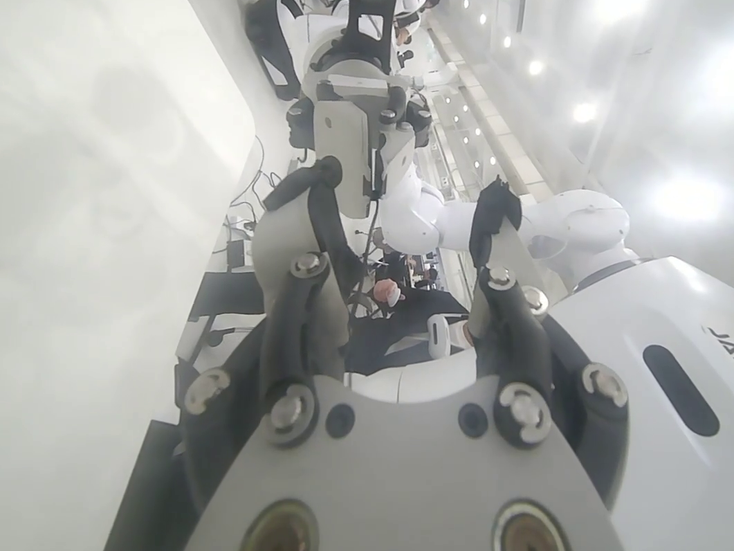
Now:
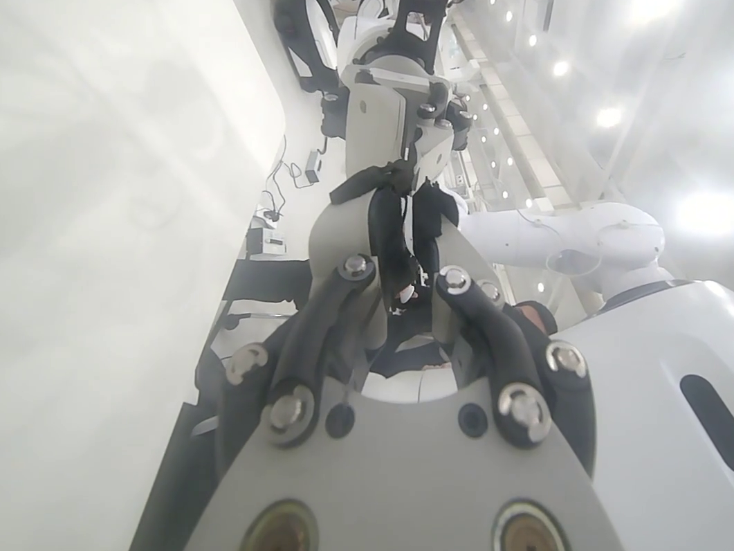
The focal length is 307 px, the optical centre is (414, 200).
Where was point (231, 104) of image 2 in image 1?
[197, 112]
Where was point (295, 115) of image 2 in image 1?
[271, 123]
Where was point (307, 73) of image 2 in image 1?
[283, 81]
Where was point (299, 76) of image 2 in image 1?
[274, 85]
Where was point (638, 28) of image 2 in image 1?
[606, 26]
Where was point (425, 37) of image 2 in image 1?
[378, 36]
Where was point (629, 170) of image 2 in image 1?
[606, 163]
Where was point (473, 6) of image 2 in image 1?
[447, 10]
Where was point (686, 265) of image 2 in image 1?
[666, 251]
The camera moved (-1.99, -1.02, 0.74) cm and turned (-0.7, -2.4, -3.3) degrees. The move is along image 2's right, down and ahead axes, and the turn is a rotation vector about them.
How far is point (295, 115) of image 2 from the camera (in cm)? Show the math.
Match in image 1: (271, 123)
Lens distortion: small
With the camera's turn undone = (271, 123) rotated by (0.7, 2.4, 3.3) degrees = (291, 113)
Parallax in x = 291 - 295 = -4 px, too small to triangulate
Depth by eye ≈ 235.1 cm
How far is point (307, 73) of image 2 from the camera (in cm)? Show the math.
Match in image 1: (283, 81)
Lens distortion: small
With the camera's turn undone = (283, 81) rotated by (0.7, 2.4, 3.3) degrees = (304, 72)
Parallax in x = 304 - 307 = -3 px, too small to triangulate
Depth by eye ≈ 244.5 cm
